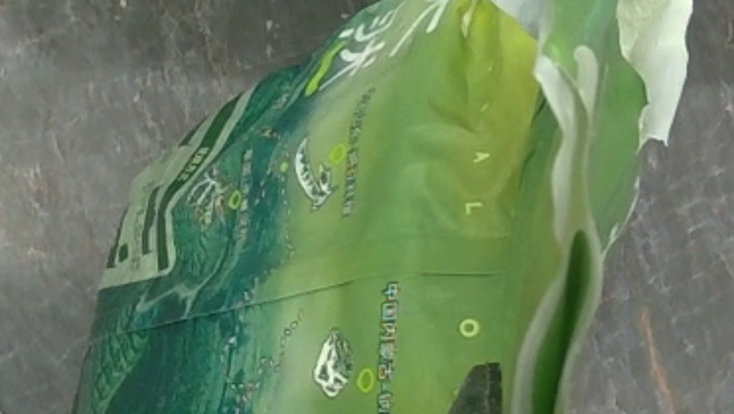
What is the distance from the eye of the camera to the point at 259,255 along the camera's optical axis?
7.57 inches

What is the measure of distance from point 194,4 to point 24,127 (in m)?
0.081

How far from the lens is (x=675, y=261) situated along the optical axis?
450 mm

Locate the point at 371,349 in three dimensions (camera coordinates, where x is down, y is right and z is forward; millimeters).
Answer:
(27, 1, 159)

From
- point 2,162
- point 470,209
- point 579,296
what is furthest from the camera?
point 2,162

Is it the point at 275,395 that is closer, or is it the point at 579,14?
the point at 579,14

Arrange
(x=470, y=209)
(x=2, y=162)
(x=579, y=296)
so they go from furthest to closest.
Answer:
(x=2, y=162) > (x=470, y=209) > (x=579, y=296)

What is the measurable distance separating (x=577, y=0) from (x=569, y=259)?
3.9 centimetres

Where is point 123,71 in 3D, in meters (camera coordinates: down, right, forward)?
(-0.052, -0.093, 0.364)

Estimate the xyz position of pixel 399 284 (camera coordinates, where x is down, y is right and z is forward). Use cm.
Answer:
(1.5, 0.6, 15.8)

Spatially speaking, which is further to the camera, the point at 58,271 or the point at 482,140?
the point at 58,271

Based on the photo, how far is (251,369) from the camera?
0.181 metres

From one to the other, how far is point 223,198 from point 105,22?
6.88 inches

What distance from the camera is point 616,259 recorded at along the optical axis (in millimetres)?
439

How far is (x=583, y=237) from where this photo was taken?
9.4 cm

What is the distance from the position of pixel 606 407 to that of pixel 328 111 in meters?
0.313

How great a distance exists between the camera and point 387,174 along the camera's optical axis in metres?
0.169

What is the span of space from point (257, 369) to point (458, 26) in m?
0.081

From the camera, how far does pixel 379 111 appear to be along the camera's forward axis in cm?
18.0

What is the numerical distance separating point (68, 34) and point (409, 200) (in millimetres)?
238

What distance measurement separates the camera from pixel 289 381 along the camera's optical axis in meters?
0.171

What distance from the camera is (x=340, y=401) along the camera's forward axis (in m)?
0.160
